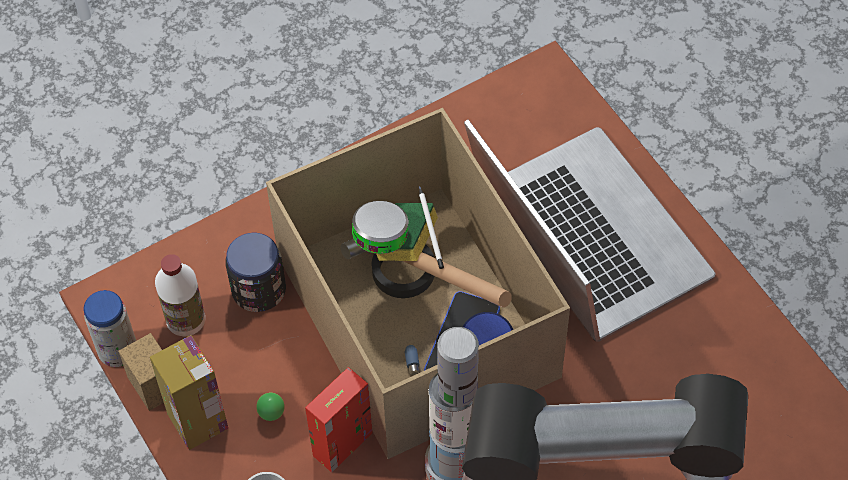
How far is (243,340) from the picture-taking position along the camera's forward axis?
272.7 centimetres

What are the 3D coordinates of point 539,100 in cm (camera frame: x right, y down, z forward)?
(19.7, -23.8, 296.3)

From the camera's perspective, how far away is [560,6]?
4030 mm

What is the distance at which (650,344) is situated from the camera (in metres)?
2.714

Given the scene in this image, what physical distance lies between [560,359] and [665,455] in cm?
68.9

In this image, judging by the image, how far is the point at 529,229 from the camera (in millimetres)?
2684

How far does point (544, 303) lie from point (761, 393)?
1.231 feet

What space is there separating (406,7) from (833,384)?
169.8cm

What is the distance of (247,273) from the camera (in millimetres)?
2662

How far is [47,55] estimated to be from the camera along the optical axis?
397.4cm

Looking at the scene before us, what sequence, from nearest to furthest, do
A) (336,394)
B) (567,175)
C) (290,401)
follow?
(336,394)
(290,401)
(567,175)

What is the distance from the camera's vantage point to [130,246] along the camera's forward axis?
145.76 inches

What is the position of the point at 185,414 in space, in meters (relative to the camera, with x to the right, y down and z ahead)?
(-0.348, 0.255, 2.535)

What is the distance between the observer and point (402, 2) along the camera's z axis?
4.042 metres

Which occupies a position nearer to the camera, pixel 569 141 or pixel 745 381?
pixel 745 381

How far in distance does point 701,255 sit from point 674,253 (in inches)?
1.70

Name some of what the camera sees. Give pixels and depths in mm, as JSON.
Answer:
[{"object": "laptop", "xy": [597, 230], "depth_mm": 2809}, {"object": "ball", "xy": [270, 406], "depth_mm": 2620}]

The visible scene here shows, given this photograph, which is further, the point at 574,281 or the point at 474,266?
the point at 474,266
